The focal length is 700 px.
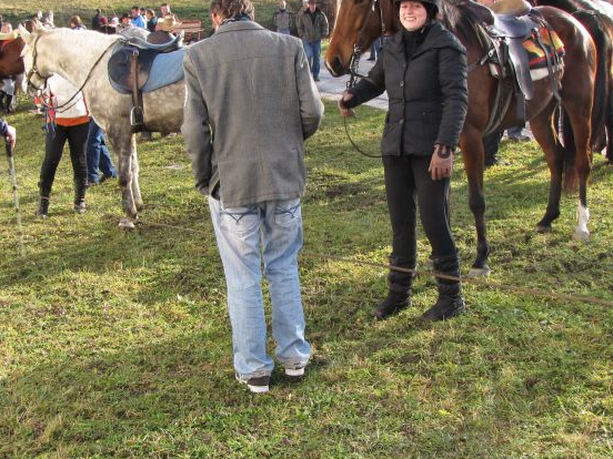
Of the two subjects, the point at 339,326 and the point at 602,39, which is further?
the point at 602,39

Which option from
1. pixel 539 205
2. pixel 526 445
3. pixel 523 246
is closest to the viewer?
pixel 526 445

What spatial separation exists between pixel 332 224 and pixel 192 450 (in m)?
3.74

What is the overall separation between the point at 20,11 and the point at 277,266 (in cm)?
4197

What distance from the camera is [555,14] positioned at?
6548 mm

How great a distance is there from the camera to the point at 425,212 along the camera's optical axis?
15.0 ft

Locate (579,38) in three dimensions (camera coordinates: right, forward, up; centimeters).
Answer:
(241, 651, 171)

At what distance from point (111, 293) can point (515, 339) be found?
3.05 meters

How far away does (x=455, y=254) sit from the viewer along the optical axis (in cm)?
477

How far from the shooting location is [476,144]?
527 centimetres

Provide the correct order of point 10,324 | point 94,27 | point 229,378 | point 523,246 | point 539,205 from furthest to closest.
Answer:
point 94,27
point 539,205
point 523,246
point 10,324
point 229,378

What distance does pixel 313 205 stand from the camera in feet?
24.9

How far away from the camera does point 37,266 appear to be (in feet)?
20.4

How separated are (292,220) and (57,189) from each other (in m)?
6.11

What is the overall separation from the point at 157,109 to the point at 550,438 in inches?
201

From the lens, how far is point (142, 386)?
407 centimetres

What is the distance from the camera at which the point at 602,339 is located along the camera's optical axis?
4432 millimetres

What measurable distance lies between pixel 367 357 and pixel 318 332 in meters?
0.48

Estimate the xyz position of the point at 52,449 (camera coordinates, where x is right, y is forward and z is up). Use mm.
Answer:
(-1301, 3462, -1131)

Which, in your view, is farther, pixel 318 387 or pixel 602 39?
pixel 602 39

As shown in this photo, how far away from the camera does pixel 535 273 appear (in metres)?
5.52

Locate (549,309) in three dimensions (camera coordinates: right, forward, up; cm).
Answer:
(161, 486, -54)

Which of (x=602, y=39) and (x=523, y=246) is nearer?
(x=523, y=246)
